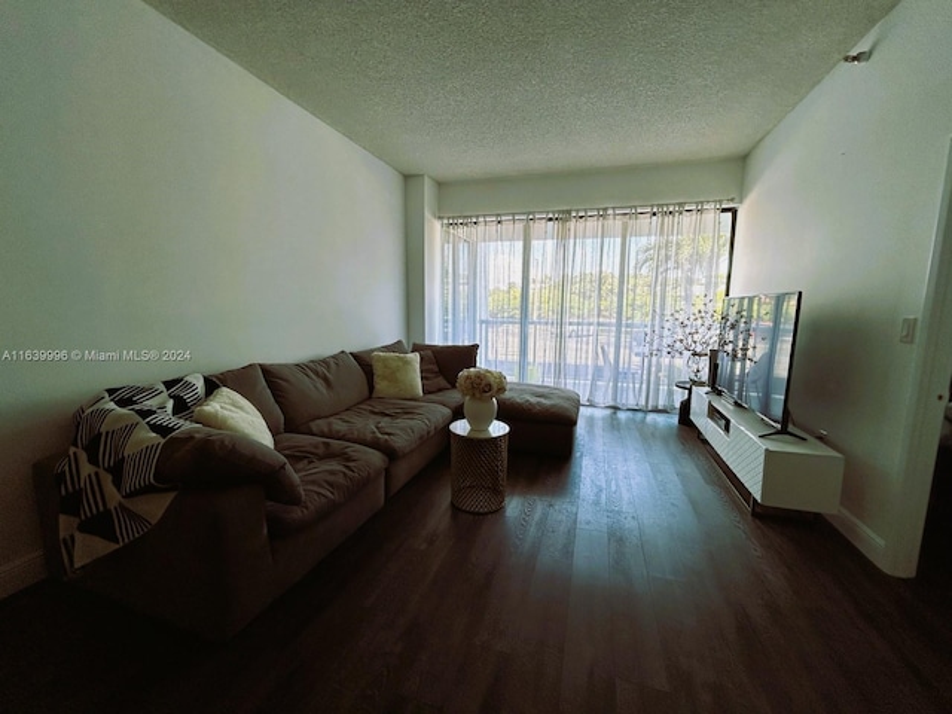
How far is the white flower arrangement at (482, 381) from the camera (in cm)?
227.9
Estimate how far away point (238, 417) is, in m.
1.826
